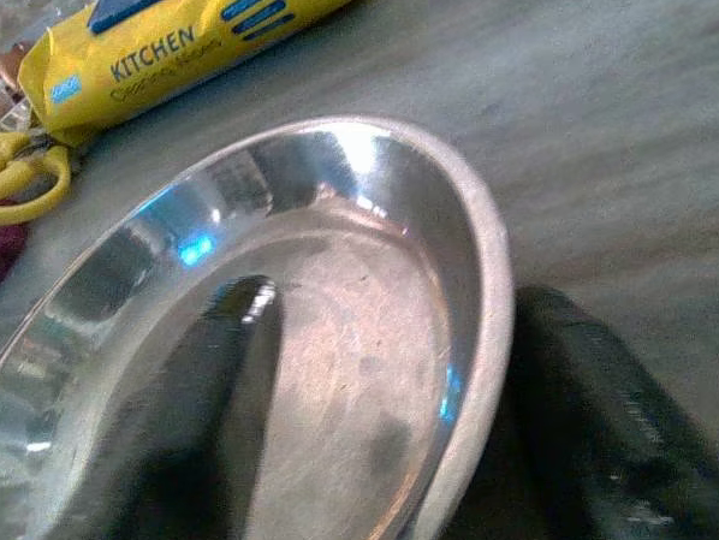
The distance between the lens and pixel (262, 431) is 9.9 centimetres.
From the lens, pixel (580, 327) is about 8.1 centimetres away.
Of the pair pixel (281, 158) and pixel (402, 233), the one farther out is pixel (281, 158).
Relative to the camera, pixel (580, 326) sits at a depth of 8.1 centimetres.
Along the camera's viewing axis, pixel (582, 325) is 8.2 centimetres out.
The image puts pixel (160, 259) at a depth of 19.6 centimetres.
